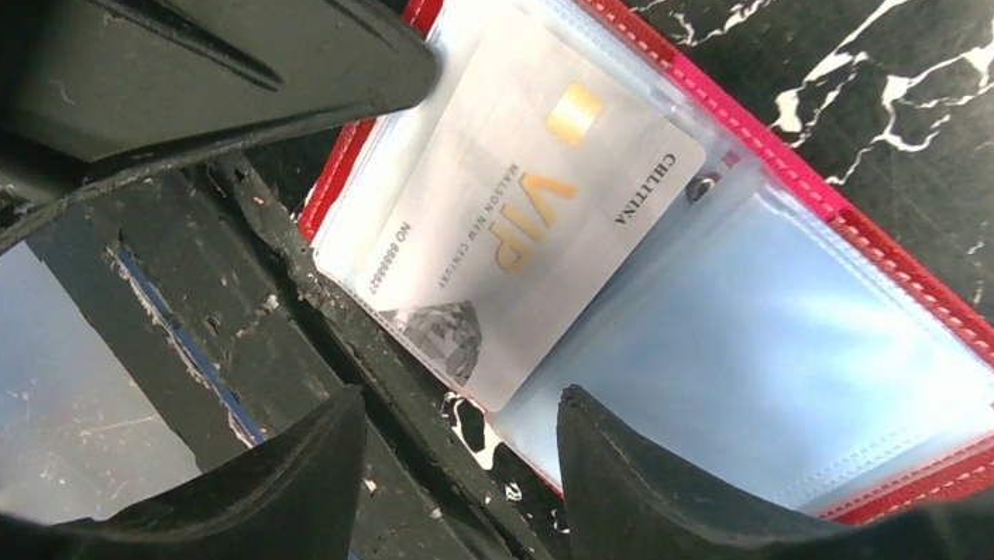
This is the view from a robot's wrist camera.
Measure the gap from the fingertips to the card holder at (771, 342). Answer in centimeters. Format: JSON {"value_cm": 7.0}
